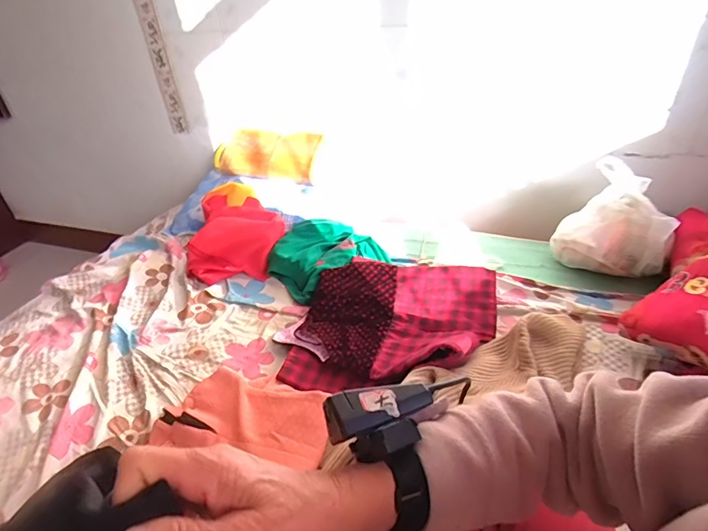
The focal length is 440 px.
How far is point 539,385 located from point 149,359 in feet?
2.564

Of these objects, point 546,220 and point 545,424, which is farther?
point 546,220

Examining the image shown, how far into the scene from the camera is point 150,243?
120.9 cm

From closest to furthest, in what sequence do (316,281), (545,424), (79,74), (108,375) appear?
(545,424)
(108,375)
(316,281)
(79,74)

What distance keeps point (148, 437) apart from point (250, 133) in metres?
0.845

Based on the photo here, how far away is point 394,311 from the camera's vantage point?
94.3cm

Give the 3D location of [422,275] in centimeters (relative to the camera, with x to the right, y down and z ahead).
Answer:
(15.4, 2.2, 99.3)

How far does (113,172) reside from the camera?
1.663m

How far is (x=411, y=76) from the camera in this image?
118.7cm

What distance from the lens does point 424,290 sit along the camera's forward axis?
0.994 metres

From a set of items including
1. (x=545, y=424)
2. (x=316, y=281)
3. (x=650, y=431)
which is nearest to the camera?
(x=650, y=431)

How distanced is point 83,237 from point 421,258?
5.578 feet

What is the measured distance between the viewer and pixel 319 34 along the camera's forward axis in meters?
1.171

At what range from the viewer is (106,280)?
110.5 cm

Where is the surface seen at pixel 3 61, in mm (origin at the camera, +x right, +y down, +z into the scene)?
(-1191, -692, 1495)

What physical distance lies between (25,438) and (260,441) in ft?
1.351

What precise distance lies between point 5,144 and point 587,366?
2105mm

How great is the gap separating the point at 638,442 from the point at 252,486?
223 mm

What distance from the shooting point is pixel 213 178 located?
130.9 centimetres

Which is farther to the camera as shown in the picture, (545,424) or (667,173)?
(667,173)

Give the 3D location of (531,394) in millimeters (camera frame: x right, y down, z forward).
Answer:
(135, 98, 334)

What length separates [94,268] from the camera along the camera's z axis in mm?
1154

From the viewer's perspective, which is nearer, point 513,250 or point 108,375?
point 108,375
